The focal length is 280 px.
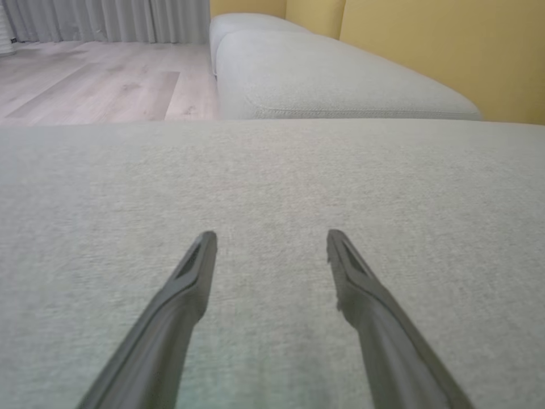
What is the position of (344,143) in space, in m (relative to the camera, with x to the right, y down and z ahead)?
(0.071, -0.060, 0.277)

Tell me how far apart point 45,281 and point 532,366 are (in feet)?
0.761

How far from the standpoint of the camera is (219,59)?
115.6cm

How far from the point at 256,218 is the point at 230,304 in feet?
0.202

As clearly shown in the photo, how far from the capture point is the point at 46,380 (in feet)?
0.328

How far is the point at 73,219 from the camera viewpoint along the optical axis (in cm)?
16.8

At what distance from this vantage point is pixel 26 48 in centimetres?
264.0

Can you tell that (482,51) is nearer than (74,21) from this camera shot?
Yes

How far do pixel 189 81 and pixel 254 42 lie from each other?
1041 mm

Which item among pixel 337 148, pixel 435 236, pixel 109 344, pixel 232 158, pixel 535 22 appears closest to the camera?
pixel 109 344

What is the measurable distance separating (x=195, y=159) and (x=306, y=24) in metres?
2.029

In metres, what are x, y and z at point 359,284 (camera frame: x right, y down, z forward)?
(0.025, 0.023, 0.079)

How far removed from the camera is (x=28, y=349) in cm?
10.8

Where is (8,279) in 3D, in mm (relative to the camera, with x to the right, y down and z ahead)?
(-132, 37, 132)

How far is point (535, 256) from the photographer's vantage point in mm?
164

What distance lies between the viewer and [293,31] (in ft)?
4.197

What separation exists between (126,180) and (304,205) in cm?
13.1

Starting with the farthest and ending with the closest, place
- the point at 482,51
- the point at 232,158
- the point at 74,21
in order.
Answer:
the point at 74,21 → the point at 482,51 → the point at 232,158

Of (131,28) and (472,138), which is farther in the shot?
(131,28)

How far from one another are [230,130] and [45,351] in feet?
0.798

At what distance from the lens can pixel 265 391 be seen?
0.103m

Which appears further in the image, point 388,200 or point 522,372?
point 388,200

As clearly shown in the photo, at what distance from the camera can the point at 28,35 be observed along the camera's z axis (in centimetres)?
280.3
